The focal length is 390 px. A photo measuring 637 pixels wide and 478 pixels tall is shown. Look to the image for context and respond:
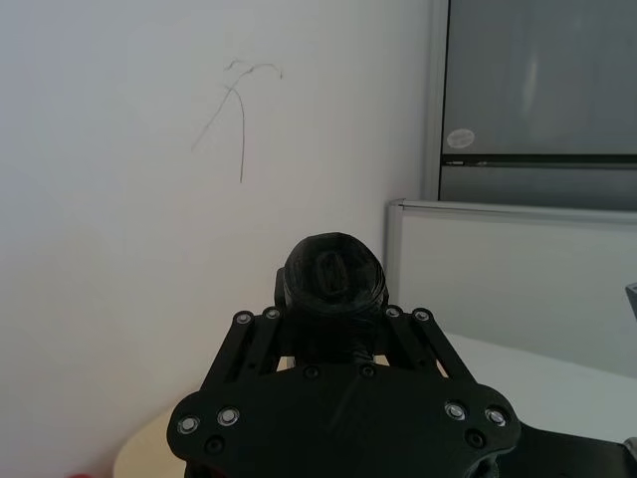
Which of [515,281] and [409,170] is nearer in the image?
[515,281]

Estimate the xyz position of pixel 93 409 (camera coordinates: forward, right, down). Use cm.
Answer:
(36.4, -21.1, 15.9)

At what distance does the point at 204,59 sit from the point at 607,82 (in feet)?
2.993

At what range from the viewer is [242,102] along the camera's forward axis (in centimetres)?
43.7

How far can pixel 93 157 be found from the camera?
31.5 cm

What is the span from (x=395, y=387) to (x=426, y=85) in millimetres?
985

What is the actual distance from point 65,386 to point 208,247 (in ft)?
0.619

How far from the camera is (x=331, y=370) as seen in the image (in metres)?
0.117

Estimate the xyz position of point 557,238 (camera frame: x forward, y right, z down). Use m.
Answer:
(0.739, 0.457, -0.004)

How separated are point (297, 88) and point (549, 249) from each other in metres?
0.572

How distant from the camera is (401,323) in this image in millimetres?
152

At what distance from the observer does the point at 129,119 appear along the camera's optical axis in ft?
1.094

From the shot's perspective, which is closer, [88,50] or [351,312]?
[351,312]

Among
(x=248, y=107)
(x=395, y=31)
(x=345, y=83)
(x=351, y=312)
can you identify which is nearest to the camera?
(x=351, y=312)

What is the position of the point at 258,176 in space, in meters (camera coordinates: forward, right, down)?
(0.486, -0.073, -0.079)

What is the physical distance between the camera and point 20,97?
0.266 meters

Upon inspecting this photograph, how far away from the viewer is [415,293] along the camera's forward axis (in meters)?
0.892

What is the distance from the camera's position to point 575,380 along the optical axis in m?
0.614

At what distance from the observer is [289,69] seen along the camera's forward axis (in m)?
0.496

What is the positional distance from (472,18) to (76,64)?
3.165 feet

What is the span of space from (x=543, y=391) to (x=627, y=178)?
0.594 m

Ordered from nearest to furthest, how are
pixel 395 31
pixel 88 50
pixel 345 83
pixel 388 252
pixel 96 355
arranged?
pixel 88 50 → pixel 96 355 → pixel 345 83 → pixel 395 31 → pixel 388 252

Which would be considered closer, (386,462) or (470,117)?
(386,462)
